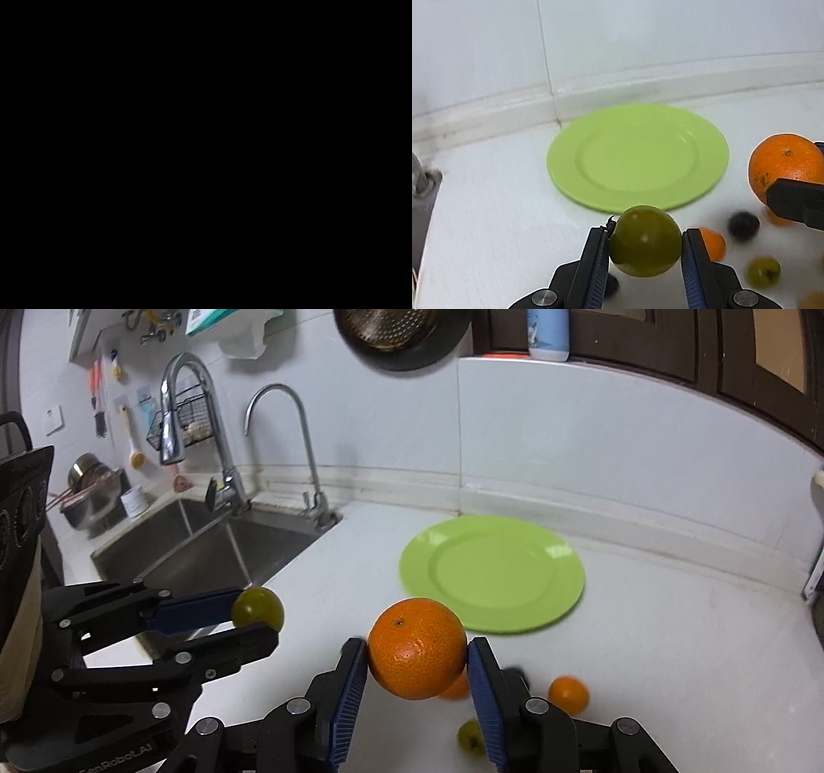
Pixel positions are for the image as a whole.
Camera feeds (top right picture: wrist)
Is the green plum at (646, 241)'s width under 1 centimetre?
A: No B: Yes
A
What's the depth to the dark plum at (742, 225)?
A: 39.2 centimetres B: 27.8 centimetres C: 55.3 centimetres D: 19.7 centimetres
B
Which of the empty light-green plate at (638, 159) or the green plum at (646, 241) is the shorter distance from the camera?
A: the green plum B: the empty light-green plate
A
